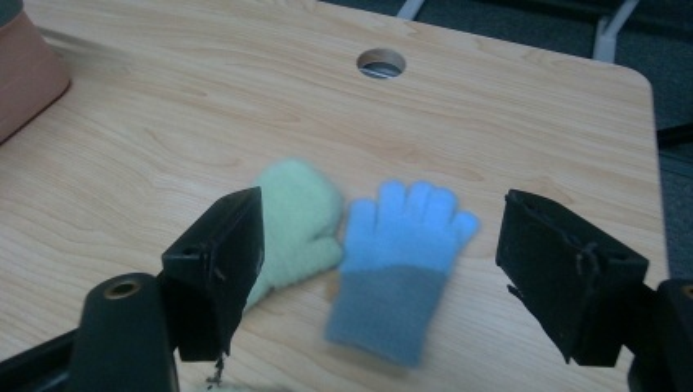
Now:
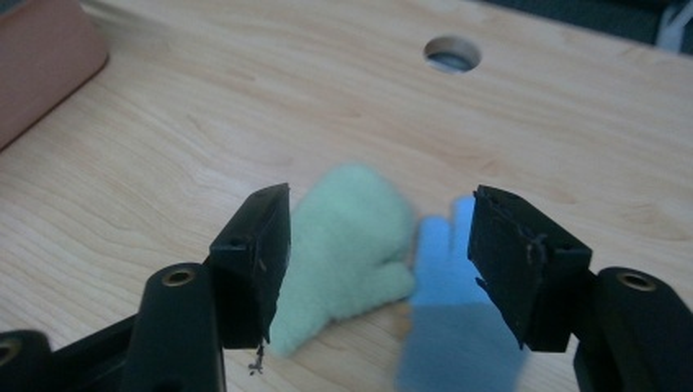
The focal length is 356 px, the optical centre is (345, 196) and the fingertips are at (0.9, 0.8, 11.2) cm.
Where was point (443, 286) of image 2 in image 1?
[368, 254]
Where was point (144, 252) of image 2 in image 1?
[106, 248]
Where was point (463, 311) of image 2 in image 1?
[383, 272]
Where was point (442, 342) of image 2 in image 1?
[364, 298]
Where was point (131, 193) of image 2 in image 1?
[94, 199]
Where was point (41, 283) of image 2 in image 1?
[9, 282]
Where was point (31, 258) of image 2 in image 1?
[0, 261]
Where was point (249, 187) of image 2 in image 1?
[201, 186]
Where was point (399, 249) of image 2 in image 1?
[328, 225]
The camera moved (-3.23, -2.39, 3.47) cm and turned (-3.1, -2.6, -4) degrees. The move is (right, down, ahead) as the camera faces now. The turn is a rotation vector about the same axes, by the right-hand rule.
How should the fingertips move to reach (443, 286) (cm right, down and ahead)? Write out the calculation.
Same point in image 1: (368, 254)
Lens distortion: small
With the camera's turn undone = (368, 254) rotated by (3.1, 2.6, 4) degrees = (381, 237)
Shift in x = 381 - 443 = -62 px
Pixels from centre = 381 - 345 = 36 px
Depth = (focal length * move right - pixels from centre * move ahead) / shift = (356 * (-3.23) - 36 * 3.47) / (-62) = (-1149.88 - 124.92) / (-62) = -1274.8 / (-62) = 20.6 cm
Right of the camera = (x - centre x) * depth / focal length = (443 - 345) * 20.6 / 356 = 5.7 cm
Down from the camera = (y - centre y) * depth / focal length = (286 - 196) * 20.6 / 356 = 5.2 cm
From the fingertips = (right, down, depth) - fingertips = (5.7, 5.2, 20.6) - (0.9, 0.8, 11.2) = (4.8, 4.4, 9.4) cm
Between the fingers? no
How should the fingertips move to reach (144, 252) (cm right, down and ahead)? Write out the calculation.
Same point in image 1: (106, 248)
Lens distortion: small
With the camera's turn undone = (106, 248) rotated by (3.1, 2.6, 4) degrees = (128, 212)
Shift in y = 212 - 252 = -40 px
Pixels from centre = 212 - 196 = 16 px
Depth = (focal length * move down - pixels from centre * move ahead) / shift = (356 * (-2.39) - 16 * 3.47) / (-40) = (-850.84 - 55.52) / (-40) = -906.36 / (-40) = 22.7 cm
Right of the camera = (x - centre x) * depth / focal length = (144 - 345) * 22.7 / 356 = -12.8 cm
Down from the camera = (y - centre y) * depth / focal length = (252 - 196) * 22.7 / 356 = 3.6 cm
From the fingertips = (right, down, depth) - fingertips = (-12.8, 3.6, 22.7) - (0.9, 0.8, 11.2) = (-13.7, 2.8, 11.5) cm
Between the fingers? no
